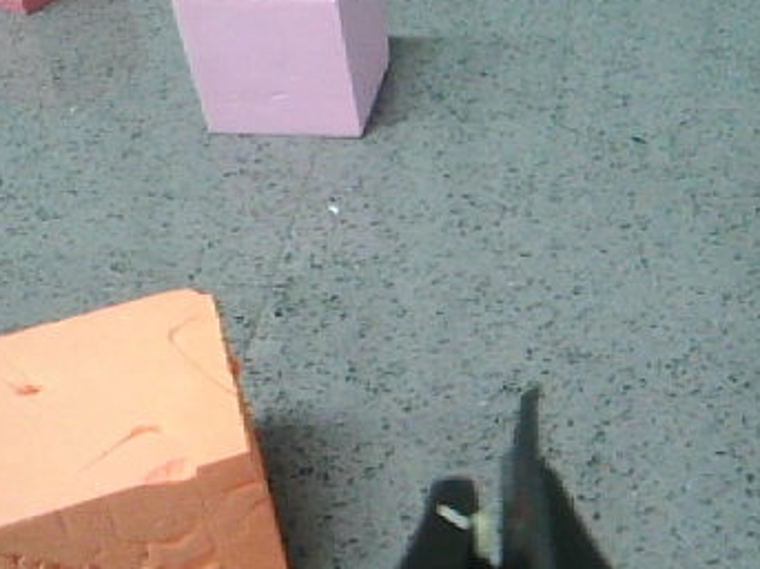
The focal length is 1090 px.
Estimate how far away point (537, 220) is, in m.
0.384
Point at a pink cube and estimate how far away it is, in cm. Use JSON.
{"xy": [280, 7], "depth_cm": 39.3}
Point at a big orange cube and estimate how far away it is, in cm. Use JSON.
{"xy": [109, 508], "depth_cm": 23.3}
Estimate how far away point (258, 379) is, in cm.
33.4
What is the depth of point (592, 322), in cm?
34.4
